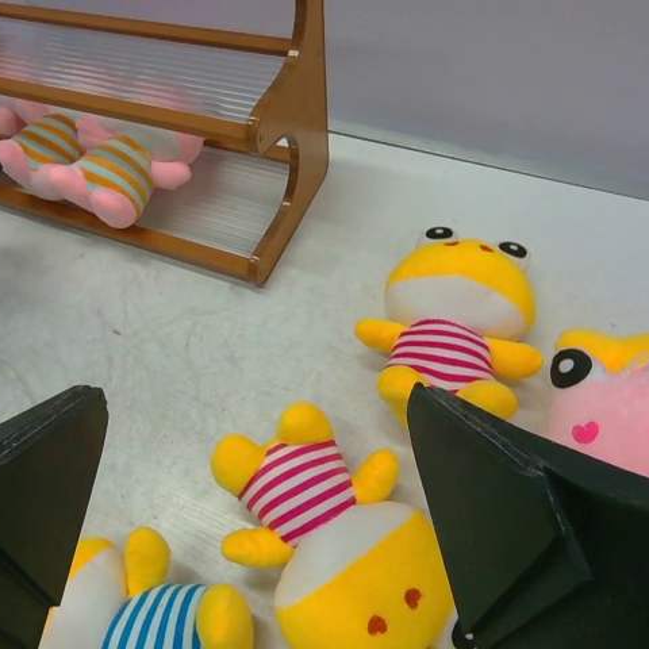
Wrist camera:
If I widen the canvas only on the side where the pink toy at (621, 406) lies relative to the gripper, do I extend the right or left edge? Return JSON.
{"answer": "right"}
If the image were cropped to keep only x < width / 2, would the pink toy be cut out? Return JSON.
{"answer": "yes"}
